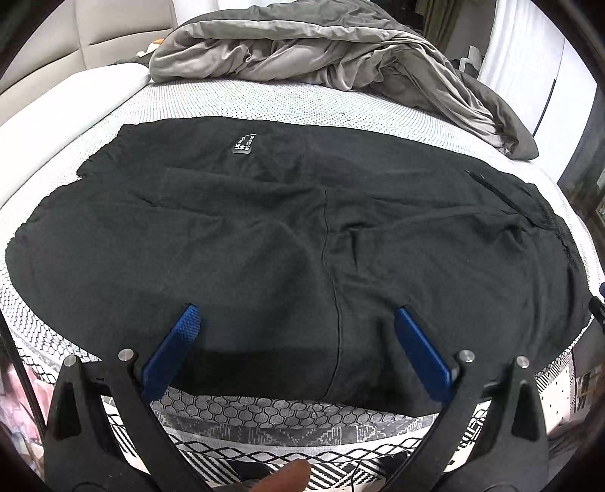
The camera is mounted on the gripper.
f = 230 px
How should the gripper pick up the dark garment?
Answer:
Pinch an edge and lift gently.
For this image, is the camera closer to the point at (372,79) or not, when compared with the point at (277,344)?
Answer:
Nope
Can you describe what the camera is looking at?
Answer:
A dark garment that looks like a pair of pants or shorts is spread out on a bed with a black-and-white patterned cover. A rumpled grey blanket lies behind it, near a padded light-coloured headboard. Two dark gripper fingers with blue pads reach in from the bottom, and a fingertip shows at the lower edge.
How far is the point at (245,51) from me, looking through this camera in meters?
Answer:
Somewhere near 0.515 m.
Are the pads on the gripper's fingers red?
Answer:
No, the pads on the gripper's fingers are blue.
Is the black pants at (287,235) nearer than 0.08 m to the camera or not?
Answer:
Nope
Can you estimate how far the black pants at (287,235) is from the point at (158,90) in meters?
Answer:
Around 0.729 m.
